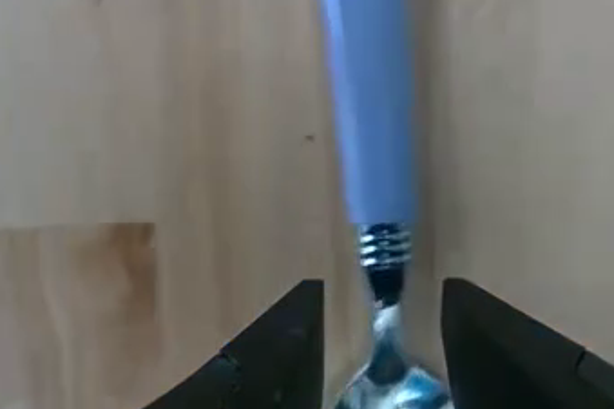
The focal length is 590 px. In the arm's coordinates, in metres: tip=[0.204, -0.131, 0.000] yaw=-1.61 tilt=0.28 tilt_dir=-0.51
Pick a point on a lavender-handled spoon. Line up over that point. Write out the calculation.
Lavender-handled spoon: pixel (368, 147)
Where the gripper would land: (379, 296)
Gap right in the picture ≈ -0.003 m
Gap up in the picture ≈ 0.029 m
Picture right, in the arm's axes = (cos(yaw), sin(yaw)) = (cos(-1.61), sin(-1.61)) = (-0.039, -0.999)
Picture up, in the arm's axes = (-sin(yaw), cos(yaw)) = (0.999, -0.039)
Move = gap right * picture right + gap up * picture up = -0.003 * (-0.039, -0.999) + 0.029 * (0.999, -0.039) = (0.029, 0.002) m
Target = tip + move = (0.204, -0.131) + (0.029, 0.002) = (0.233, -0.129) m
Distance to move = sqrt(0.029^2 + 0.002^2) = 0.029 m
Lined up to begin with (within 0.02 m)? 0.029 >= 0.02, so no
